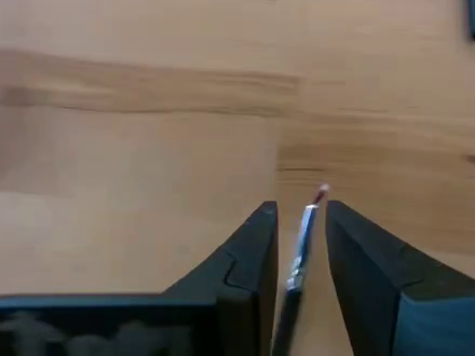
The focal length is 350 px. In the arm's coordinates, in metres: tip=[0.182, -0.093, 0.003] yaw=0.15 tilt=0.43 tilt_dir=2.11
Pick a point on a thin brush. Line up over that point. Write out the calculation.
Thin brush: pixel (303, 238)
Going straight down, the gripper lands at: (312, 211)
Offset right in the picture ≈ -0.003 m
Offset up in the picture ≈ -0.010 m
Picture right, in the arm's axes = (cos(yaw), sin(yaw)) = (cos(0.15), sin(0.15)) = (0.989, 0.149)
Picture up, in the arm's axes = (-sin(yaw), cos(yaw)) = (-0.149, 0.989)
Move = offset right × picture right + offset up × picture up = -0.003 × (0.989, 0.149) + (-0.010) × (-0.149, 0.989) = (-0.001, -0.010) m
Goal = tip + move = (0.182, -0.093) + (-0.001, -0.010) = (0.181, -0.103) m
Distance to move = √((-0.001)² + (-0.010)²) = 0.010 m
Lined up to begin with (within 0.02 m)? 0.010 < 0.02, so yes
